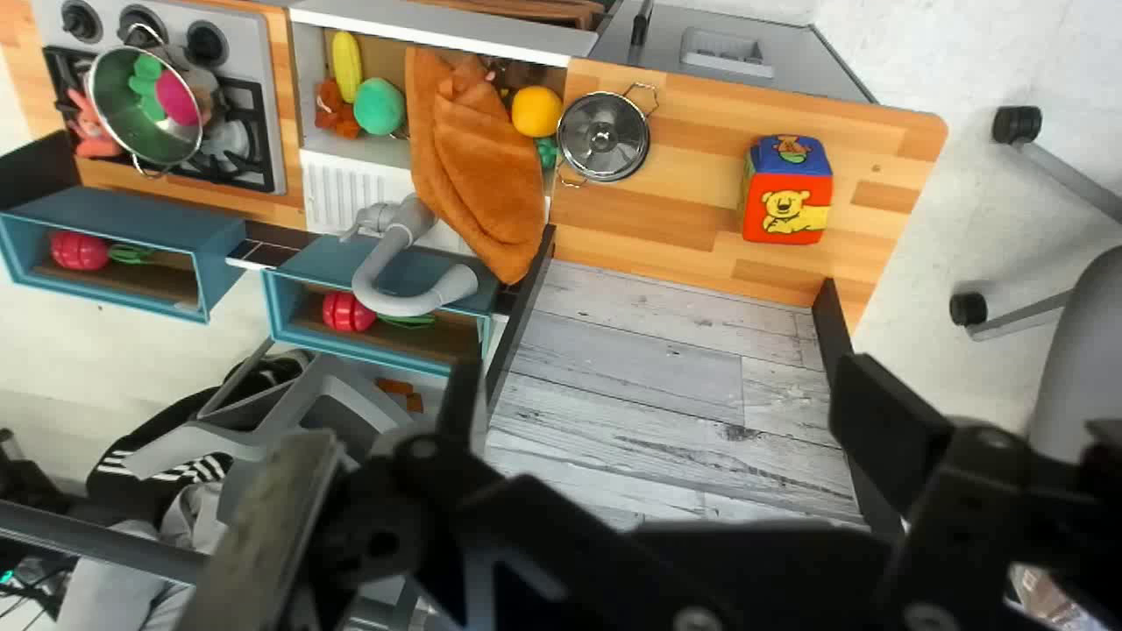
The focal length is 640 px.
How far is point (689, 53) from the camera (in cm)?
79.4
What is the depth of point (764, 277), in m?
0.804
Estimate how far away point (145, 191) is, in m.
0.948
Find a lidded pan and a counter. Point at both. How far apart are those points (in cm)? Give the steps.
Lidded pan: at (604, 135), depth: about 70.0 cm
Counter: at (675, 149), depth: about 72.5 cm
Gap across the image: about 8.2 cm
Depth gap = 72.5 - 70.0 = 2.5 cm
Distance = sqrt(gap across the image^2 + depth gap^2) = sqrt(8.2^2 + 2.5^2) = 8.6 cm
